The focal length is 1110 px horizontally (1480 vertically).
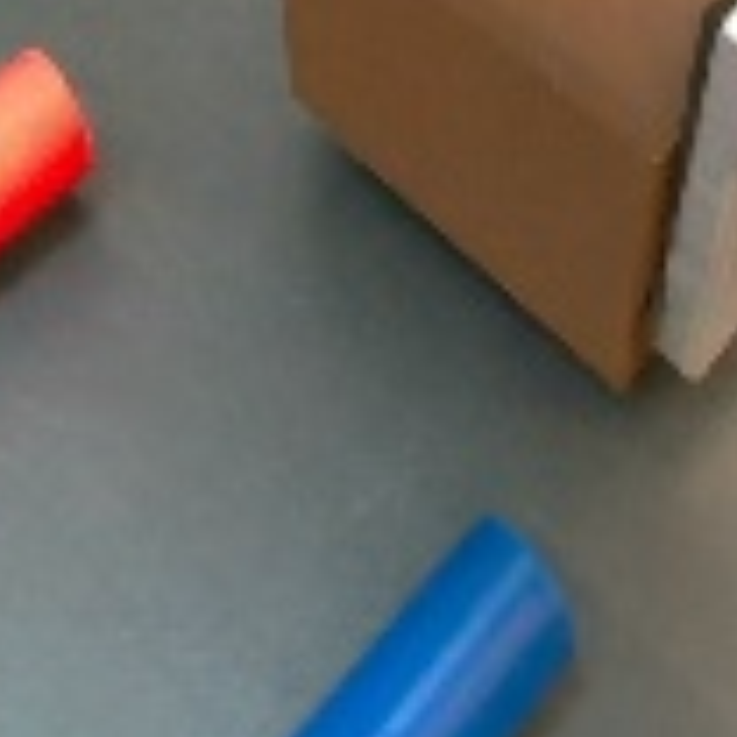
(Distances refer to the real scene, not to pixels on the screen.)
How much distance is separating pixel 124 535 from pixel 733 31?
82 mm

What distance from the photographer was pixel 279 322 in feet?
0.494

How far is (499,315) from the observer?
149 millimetres

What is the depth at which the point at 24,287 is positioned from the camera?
156mm

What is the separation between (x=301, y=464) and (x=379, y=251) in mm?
28

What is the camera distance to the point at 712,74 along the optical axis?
117mm

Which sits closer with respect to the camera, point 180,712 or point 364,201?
point 180,712

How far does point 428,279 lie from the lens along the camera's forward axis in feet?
0.500

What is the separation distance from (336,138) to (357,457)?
0.119 feet

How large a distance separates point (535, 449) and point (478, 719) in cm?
3.8

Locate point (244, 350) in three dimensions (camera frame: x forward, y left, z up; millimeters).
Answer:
(148, 16, 2)

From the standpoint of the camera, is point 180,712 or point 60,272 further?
point 60,272

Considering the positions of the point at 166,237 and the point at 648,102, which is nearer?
the point at 648,102

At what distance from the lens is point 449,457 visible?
0.138 metres

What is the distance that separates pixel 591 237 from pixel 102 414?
6.4 centimetres

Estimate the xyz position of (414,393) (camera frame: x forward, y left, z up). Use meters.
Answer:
(0.144, -0.006, -0.002)

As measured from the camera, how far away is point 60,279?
0.156m

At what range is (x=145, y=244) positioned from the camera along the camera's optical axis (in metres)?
0.159

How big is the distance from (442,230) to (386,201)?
13mm

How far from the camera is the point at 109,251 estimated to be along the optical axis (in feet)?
0.519

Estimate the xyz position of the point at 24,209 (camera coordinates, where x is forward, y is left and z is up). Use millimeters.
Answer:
(151, 46, 16)
